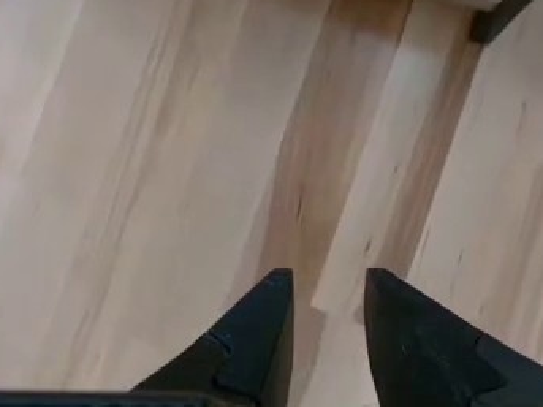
Prompt: What depth does the camera see the spot at pixel 91,41 at in inches?
Response: 11.5

Prompt: distance from the spot at pixel 84,257 to the spot at pixel 91,41 in inches?
Response: 4.8

Prompt: Say the depth of the spot at pixel 432,163. Report lengths in inches.
Response: 10.8

